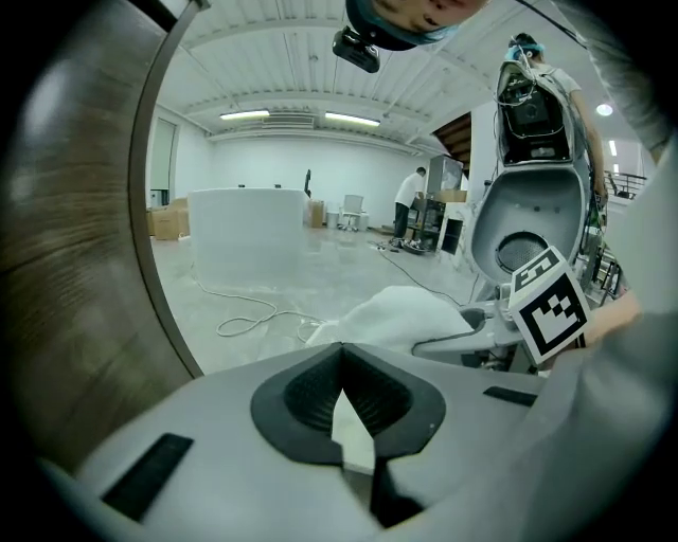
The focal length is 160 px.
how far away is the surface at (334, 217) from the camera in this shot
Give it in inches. Maybe 159.9in.
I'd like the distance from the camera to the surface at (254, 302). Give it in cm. It's roughly 72.7cm from the lens.
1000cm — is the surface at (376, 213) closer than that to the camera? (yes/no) yes
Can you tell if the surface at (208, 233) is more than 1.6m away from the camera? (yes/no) no
